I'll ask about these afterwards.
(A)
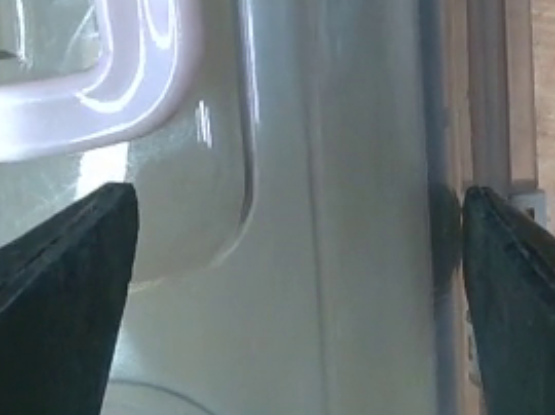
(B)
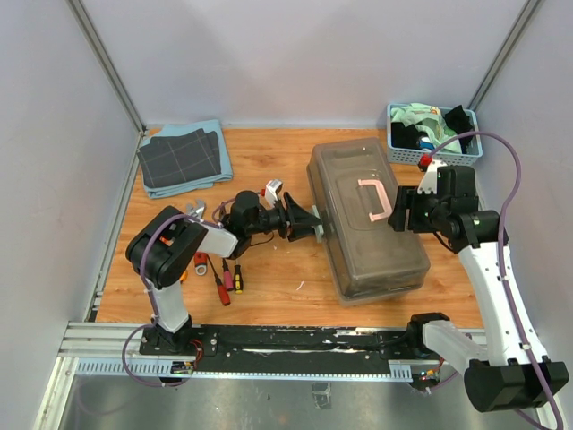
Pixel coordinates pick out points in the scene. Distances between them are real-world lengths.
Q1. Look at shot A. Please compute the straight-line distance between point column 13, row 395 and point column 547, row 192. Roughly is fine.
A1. 283 mm.

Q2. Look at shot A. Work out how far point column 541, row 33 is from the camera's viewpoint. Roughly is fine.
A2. 321 mm.

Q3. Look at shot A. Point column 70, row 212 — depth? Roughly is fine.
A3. 129 mm.

